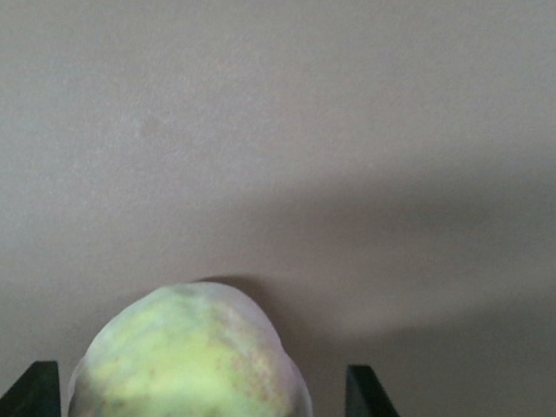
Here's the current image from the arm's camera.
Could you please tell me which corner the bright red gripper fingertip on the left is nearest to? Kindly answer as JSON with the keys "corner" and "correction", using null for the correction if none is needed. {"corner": "bottom left", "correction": "The gripper fingertip on the left is black, not bright red."}
Estimate how far from the lens the spot at (182, 154) is. Report lengths in inches. 7.4 in
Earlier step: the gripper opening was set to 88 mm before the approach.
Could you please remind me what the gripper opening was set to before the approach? 88 mm
The spot at (193, 297) is how far from the pale yellow-green fruit at (192, 399)? Report lengths in inches. 1.3 in
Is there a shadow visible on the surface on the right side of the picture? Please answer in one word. Yes
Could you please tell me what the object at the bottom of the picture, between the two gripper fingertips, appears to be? It appears to be a rounded, pale yellow-green fruit.
which of the spot at (193, 297) and the pale yellow-green fruit at (192, 399) does the camera see from farther away the spot at (193, 297)
